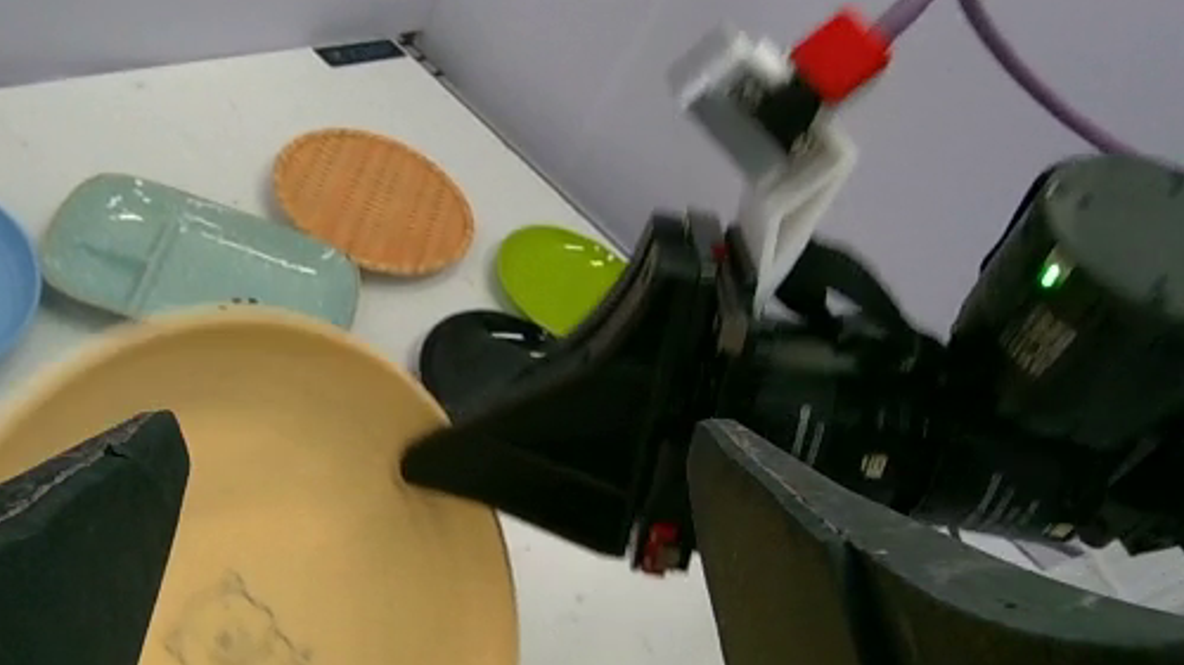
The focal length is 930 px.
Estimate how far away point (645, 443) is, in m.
0.275
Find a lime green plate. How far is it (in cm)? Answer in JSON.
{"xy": [560, 270], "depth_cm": 84.3}
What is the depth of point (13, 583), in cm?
9.7
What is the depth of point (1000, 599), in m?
0.074
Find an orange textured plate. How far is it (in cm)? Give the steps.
Location: (358, 192)
Edge pixels: (286, 146), (462, 254)
Apparent size = √((462 - 286)² + (254 - 146)²) = 206 px
Physical size ≈ 17.7 cm
Depth = focal length · physical size / apparent size = 930 · 17.7 / 206 = 79.9 cm
